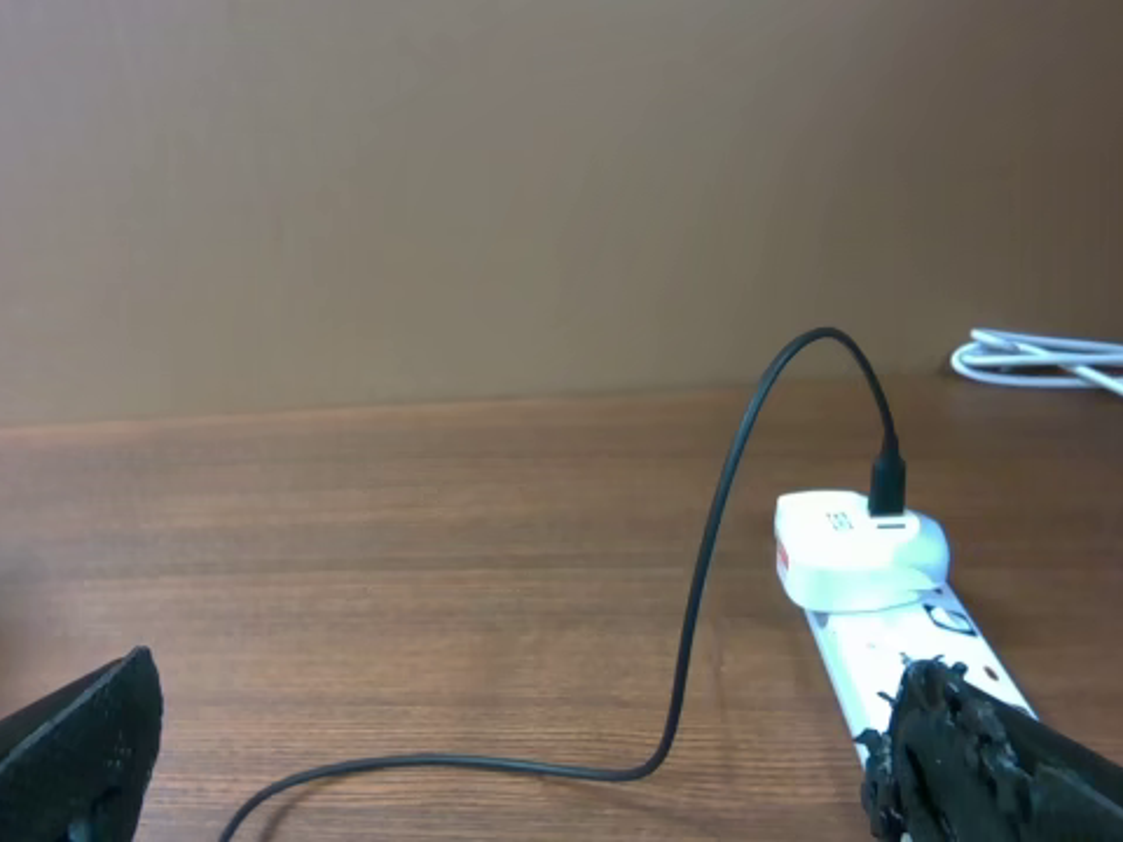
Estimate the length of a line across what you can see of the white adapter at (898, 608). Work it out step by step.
Physical size ≈ 6.2 cm
Edges: (818, 645), (948, 586)
Apparent size = √((948 − 818)² + (645 − 586)²) = 143 px
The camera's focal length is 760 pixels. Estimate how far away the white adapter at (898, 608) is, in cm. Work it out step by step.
Distance = focal length × physical size / apparent size = 760 × 6.2 / 143 = 33.0 cm
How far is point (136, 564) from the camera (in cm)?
45.4
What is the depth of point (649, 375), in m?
0.63
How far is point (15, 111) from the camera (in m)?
0.55
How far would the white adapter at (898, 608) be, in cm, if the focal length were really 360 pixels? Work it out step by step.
Distance = focal length × physical size / apparent size = 360 × 6.2 / 143 = 15.6 cm
